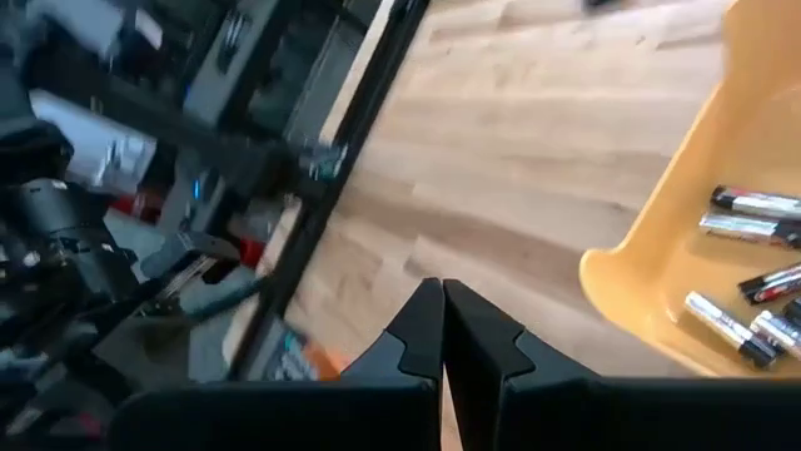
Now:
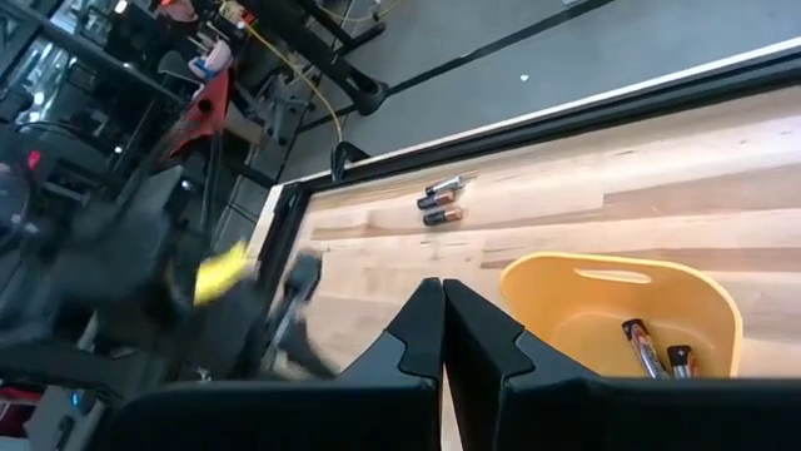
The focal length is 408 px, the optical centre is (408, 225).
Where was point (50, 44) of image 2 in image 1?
out of view
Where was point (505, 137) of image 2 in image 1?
out of view
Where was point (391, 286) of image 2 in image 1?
[526, 81]
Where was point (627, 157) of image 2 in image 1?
out of view
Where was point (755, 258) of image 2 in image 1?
out of view
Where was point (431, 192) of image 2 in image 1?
out of view
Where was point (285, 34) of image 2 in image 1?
out of view
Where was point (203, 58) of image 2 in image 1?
out of view
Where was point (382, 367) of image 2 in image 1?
on the gripper
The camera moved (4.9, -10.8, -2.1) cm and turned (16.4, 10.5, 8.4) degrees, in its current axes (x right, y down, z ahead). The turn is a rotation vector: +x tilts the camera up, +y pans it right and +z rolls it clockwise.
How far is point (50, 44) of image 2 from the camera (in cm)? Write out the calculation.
Same point in image 1: out of view, so can't triangulate
Estimated depth ≈ 283.8 cm
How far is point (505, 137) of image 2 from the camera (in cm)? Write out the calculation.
Same point in image 1: out of view, so can't triangulate
Estimated depth ≈ 45.0 cm
